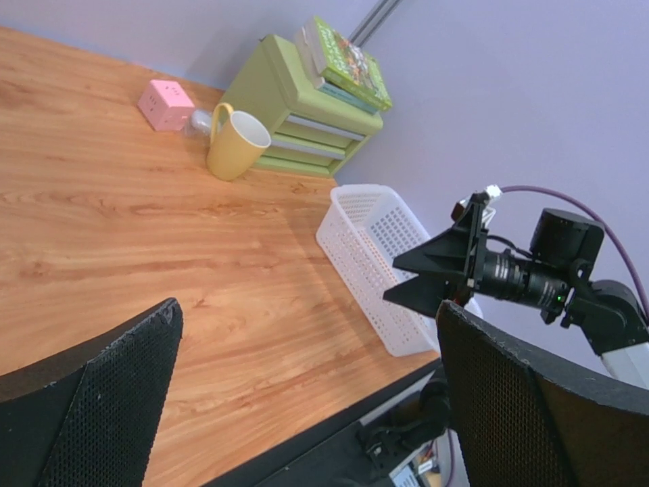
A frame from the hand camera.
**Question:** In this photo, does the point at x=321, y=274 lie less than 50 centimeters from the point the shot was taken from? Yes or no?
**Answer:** no

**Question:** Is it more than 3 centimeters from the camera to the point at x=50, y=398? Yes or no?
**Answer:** yes

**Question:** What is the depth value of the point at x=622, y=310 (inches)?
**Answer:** Close to 18.7 inches.

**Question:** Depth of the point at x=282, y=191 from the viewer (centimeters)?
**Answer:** Estimated at 88.8 centimeters.

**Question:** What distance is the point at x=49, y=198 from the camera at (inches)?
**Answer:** Roughly 20.8 inches.

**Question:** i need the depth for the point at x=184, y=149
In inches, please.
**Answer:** The point at x=184, y=149 sits about 29.9 inches away.

